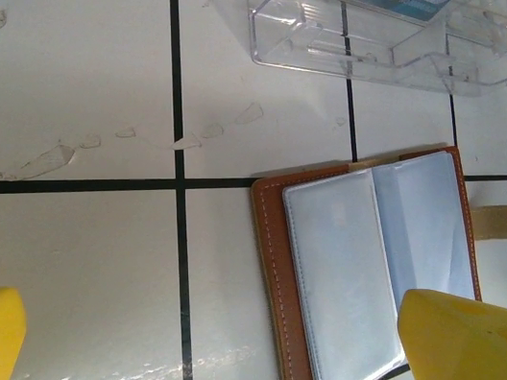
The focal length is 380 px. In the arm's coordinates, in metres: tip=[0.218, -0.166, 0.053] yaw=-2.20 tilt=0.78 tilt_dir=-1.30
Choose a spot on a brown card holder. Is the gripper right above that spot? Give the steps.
Brown card holder: pixel (493, 224)
Going straight down, the gripper lands at: (141, 280)
Offset right in the picture ~ 0.222 m
Offset up in the picture ~ 0.017 m
Picture right, in the arm's axes = (cos(yaw), sin(yaw)) = (cos(-2.20), sin(-2.20)) = (-0.589, -0.808)
Picture up, in the arm's axes = (-sin(yaw), cos(yaw)) = (0.808, -0.589)
Move = offset right * picture right + offset up * picture up = 0.222 * (-0.589, -0.808) + 0.017 * (0.808, -0.589) = (-0.117, -0.189) m
Goal = tip + move = (0.218, -0.166) + (-0.117, -0.189) = (0.101, -0.355) m
Distance to move = sqrt((-0.117)**2 + (-0.189)**2) = 0.222 m
Lined up (within 0.02 m)? 0.222 >= 0.02, so no
